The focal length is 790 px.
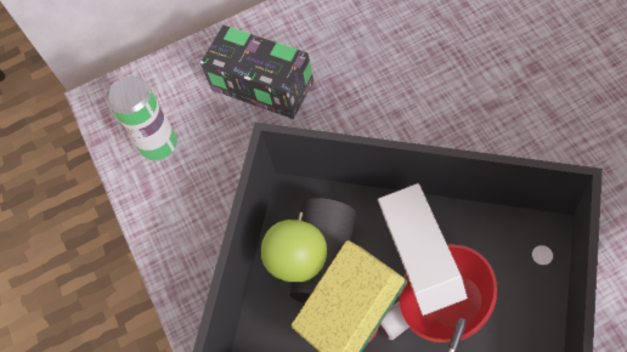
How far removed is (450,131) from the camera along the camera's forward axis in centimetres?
103.9

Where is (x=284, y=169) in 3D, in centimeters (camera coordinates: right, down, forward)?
(-3.6, -0.9, 102.1)

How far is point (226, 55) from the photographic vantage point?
1.043 metres

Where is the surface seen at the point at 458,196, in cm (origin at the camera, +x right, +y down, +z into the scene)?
(18.2, 2.5, 98.6)

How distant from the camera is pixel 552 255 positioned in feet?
3.110

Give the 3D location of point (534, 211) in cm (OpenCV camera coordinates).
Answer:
(27.4, 4.5, 97.6)

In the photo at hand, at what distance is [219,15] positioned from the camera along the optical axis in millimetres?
1271

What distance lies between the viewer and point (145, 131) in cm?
99.3

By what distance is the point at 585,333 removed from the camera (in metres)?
0.792

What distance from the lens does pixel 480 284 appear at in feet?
2.921

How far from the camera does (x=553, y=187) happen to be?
911 millimetres

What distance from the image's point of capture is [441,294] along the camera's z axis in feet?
2.732
